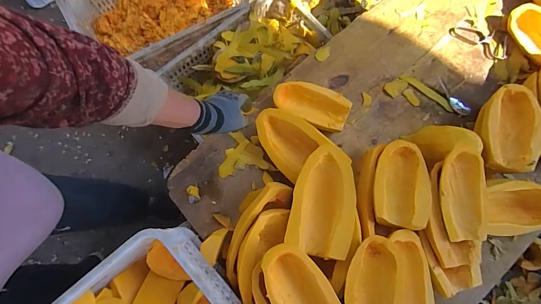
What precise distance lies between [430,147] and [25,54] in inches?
28.74

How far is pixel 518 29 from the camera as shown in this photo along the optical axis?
0.780m

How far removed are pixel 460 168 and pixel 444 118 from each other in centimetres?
19.4

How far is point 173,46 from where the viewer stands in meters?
0.920

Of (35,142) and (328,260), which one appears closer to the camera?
(328,260)

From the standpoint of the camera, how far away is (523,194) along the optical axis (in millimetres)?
687

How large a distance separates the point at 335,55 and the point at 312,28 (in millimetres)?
191

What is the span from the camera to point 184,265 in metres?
0.499

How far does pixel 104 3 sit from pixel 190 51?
1.401 ft

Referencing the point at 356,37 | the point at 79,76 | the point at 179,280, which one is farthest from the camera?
the point at 356,37

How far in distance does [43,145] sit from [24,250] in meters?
0.694

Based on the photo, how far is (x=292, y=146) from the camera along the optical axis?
0.702m

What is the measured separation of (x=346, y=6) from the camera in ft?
3.978

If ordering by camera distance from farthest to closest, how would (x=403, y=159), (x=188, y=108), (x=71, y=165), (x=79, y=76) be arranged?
(x=71, y=165) → (x=403, y=159) → (x=188, y=108) → (x=79, y=76)

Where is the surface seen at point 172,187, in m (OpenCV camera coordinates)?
(-0.238, 0.086, 0.737)

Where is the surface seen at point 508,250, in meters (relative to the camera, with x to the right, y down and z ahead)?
(0.564, 0.234, 0.713)

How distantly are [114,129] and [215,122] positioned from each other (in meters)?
0.792

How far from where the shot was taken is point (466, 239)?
61.4 centimetres

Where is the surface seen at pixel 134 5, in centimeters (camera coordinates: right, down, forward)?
(-47.5, -51.5, 105.2)

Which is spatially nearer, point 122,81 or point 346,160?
point 122,81

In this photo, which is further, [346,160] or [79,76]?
[346,160]

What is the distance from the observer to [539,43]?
75.2 centimetres

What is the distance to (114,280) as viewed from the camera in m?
0.613
